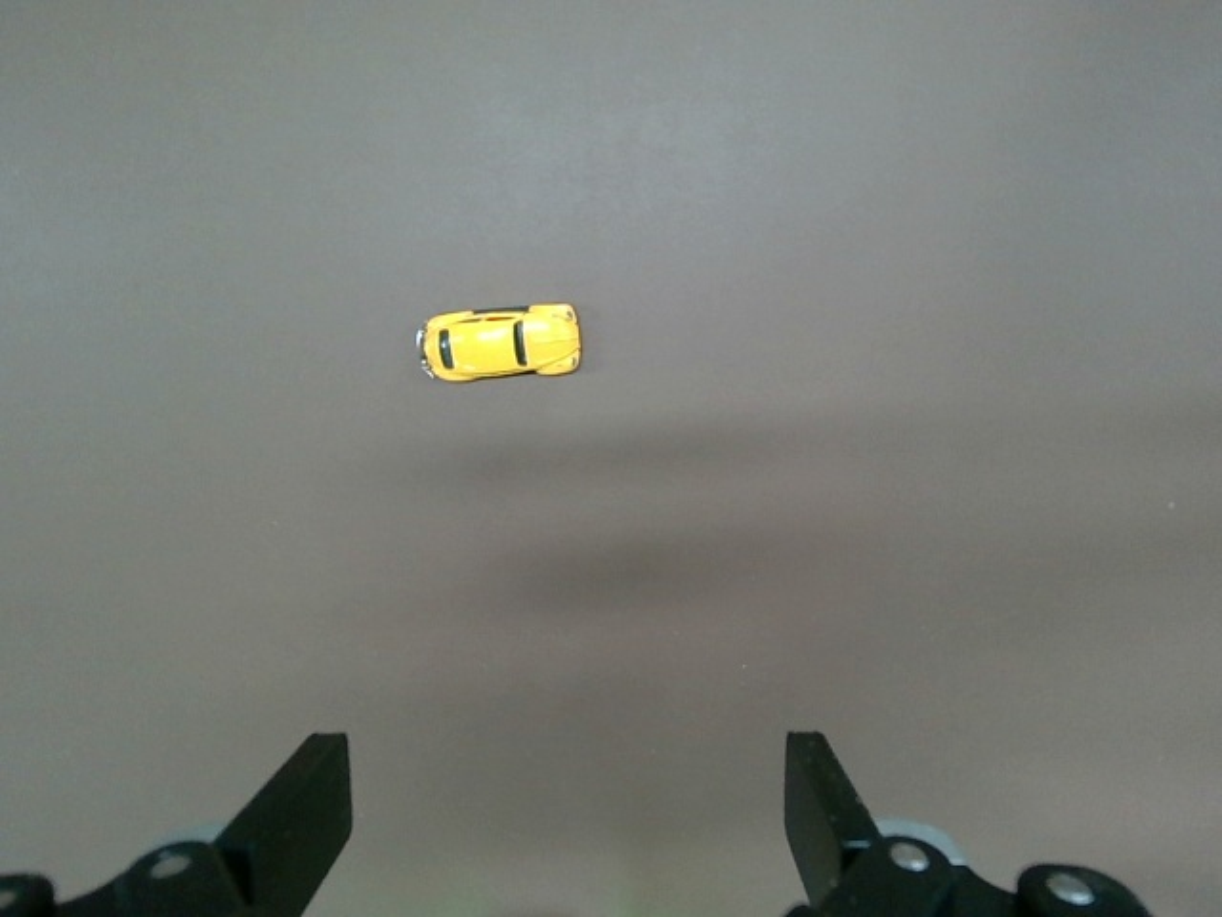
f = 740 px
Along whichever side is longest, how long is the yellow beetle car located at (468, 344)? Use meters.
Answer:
0.110 meters
